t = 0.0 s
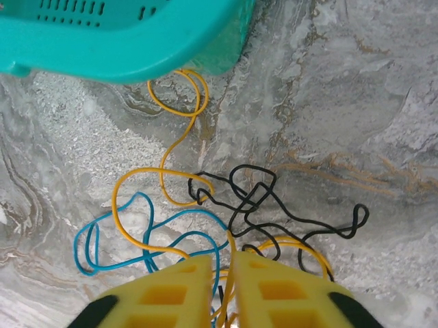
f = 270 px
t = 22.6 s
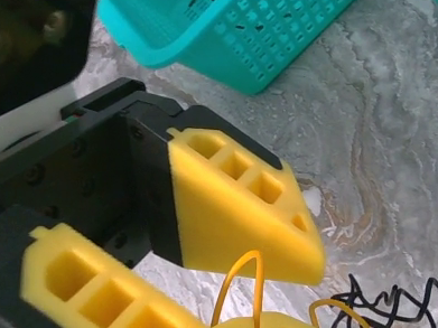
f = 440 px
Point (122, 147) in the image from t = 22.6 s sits 152 mm from the camera.
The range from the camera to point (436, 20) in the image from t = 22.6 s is 293 mm.
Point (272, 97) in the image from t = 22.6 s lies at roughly 352 mm from the camera.
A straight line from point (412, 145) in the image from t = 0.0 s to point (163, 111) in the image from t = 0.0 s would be 145 mm long.
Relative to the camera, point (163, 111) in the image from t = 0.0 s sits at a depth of 179 mm.
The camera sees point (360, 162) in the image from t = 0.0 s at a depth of 141 mm.
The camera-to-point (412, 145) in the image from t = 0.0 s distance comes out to 134 mm.
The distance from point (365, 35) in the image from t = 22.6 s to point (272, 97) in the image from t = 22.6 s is 85 mm.
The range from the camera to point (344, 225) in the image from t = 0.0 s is 142 mm.
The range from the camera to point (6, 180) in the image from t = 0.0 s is 223 mm.
